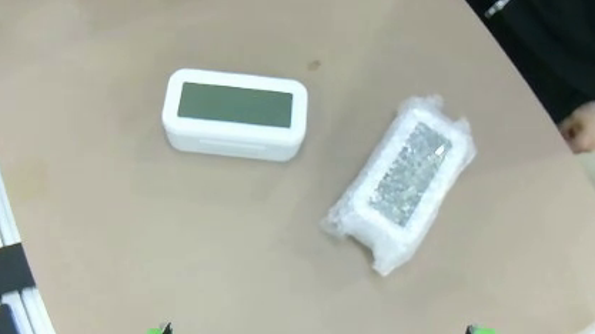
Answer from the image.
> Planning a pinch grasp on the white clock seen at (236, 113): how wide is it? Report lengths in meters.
About 0.078 meters across.
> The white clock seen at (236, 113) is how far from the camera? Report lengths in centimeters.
The camera is 48.2 centimeters from the white clock seen at (236, 113).
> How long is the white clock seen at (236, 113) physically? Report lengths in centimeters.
It measures roughly 13.7 centimeters.
